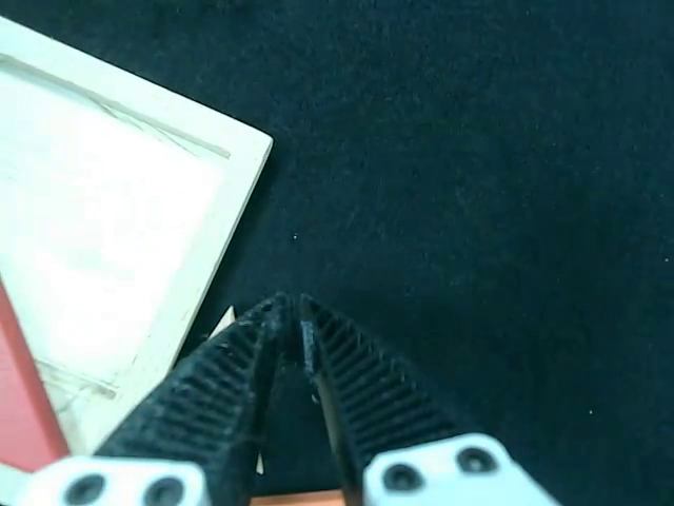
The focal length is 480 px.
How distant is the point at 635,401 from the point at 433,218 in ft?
0.306

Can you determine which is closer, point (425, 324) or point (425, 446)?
point (425, 446)

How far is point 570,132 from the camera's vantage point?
17.1cm

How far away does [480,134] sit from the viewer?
16.6 centimetres

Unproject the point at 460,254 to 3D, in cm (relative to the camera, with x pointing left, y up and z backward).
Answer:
(-4.4, -0.3, -16.0)

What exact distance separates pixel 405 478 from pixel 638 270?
5.38 inches

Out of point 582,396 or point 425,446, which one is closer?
point 425,446

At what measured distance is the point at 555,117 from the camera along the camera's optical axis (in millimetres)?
171

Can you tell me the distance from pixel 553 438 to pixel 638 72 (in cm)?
13.6

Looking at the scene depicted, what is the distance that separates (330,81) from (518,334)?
0.105 metres

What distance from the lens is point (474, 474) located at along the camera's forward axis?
0.076 m

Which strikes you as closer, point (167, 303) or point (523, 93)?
point (167, 303)

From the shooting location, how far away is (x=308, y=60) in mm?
161

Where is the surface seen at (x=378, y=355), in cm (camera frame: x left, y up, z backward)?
(-1.1, -2.4, -10.5)

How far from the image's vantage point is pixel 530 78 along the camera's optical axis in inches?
6.74

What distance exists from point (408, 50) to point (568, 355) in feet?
0.385

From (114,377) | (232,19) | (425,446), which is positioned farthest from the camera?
(232,19)

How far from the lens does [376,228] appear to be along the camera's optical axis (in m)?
0.157

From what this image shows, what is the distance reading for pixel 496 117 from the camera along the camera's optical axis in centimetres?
16.8

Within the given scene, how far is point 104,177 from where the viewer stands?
14.5cm

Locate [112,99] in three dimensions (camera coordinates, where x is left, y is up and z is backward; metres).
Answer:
(0.066, 0.044, -0.145)

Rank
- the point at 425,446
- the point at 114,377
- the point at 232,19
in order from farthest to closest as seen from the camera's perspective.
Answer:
the point at 232,19 → the point at 114,377 → the point at 425,446

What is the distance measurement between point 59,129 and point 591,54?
183 mm
